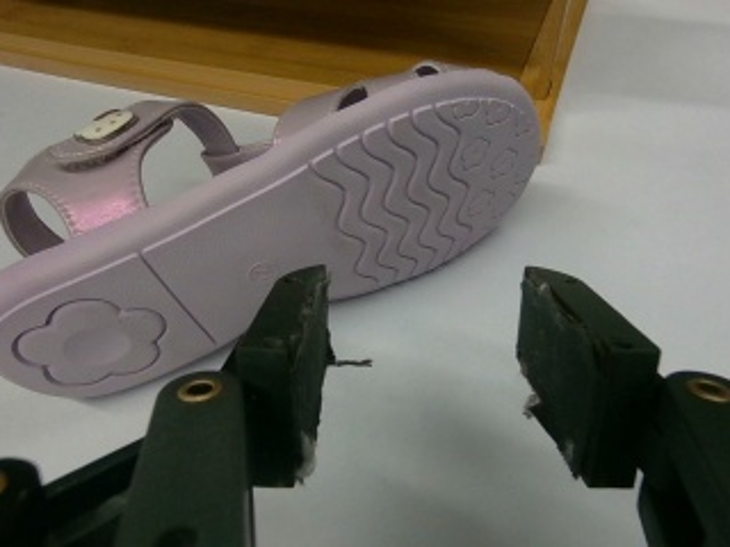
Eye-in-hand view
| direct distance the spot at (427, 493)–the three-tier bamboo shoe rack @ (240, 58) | 25.1 cm |
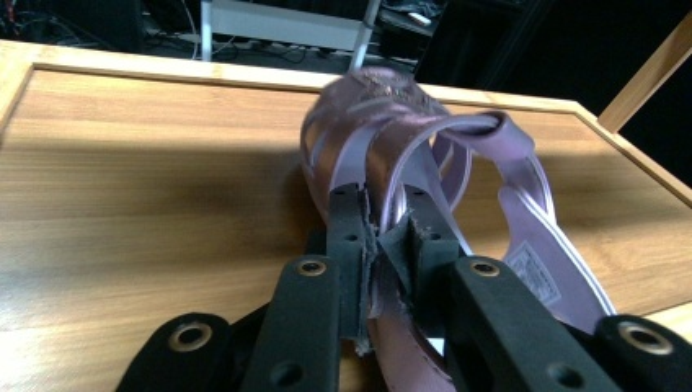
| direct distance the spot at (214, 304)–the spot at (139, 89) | 13.8 cm |
